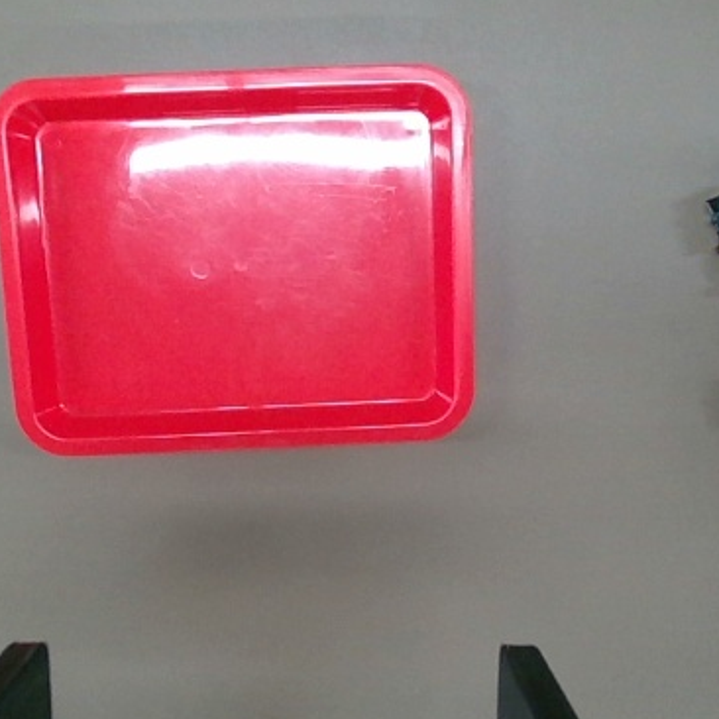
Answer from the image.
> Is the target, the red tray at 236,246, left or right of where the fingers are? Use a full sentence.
The side of the gripper that the red tray at 236,246 is on is the left.
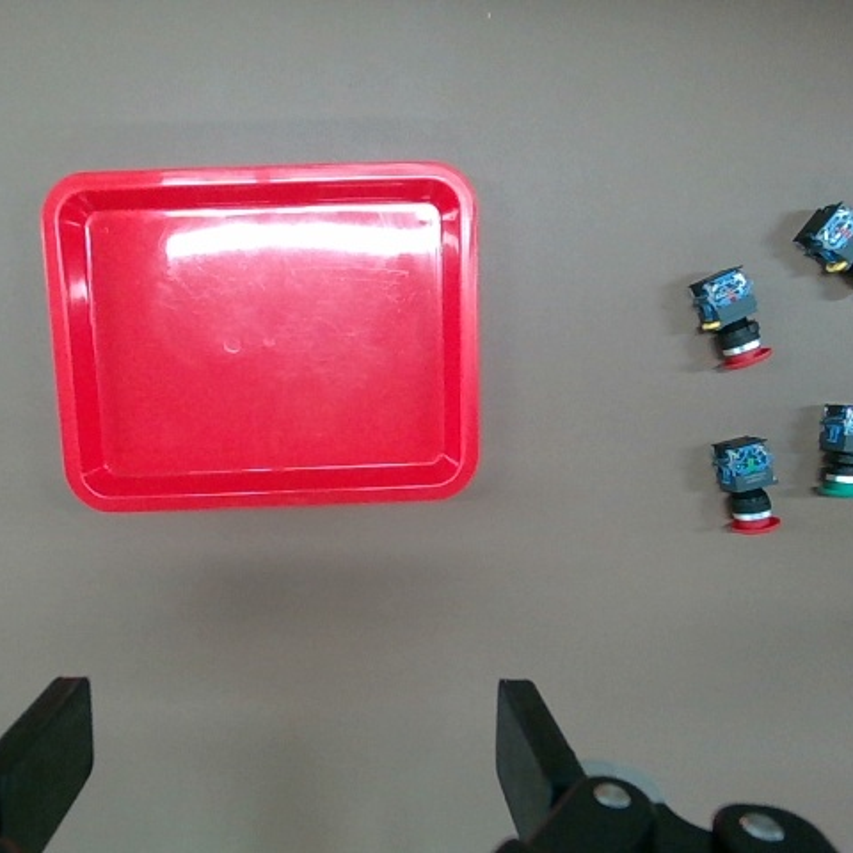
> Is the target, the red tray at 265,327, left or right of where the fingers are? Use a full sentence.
The side of the gripper that the red tray at 265,327 is on is the left.
